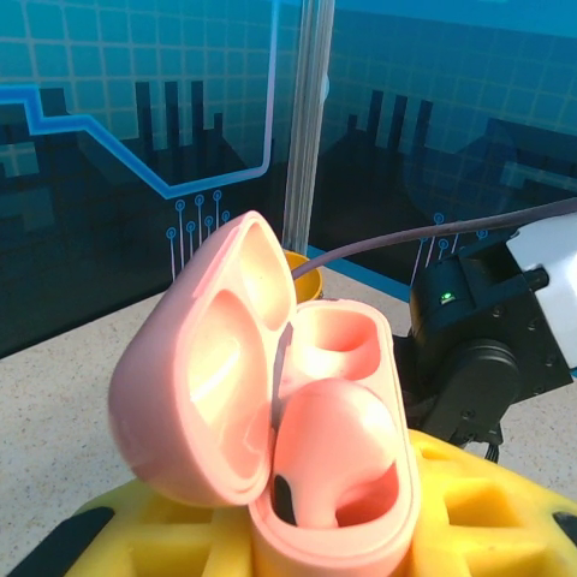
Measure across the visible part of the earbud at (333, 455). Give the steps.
Actual span ≈ 1.7 cm
Endpoints: (275, 441), (388, 469)
Span in pixels = √((388 - 275)² + (469 - 441)²) = 116 px
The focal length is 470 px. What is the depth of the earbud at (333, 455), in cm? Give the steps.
Depth = focal length · actual span / span in pixels = 470 · 1.7 / 116 = 6.9 cm
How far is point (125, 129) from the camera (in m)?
0.574
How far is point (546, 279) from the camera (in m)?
0.201
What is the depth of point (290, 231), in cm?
91.2
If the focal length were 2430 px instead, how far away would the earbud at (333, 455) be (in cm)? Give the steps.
Depth = focal length · actual span / span in pixels = 2430 · 1.7 / 116 = 35.6 cm
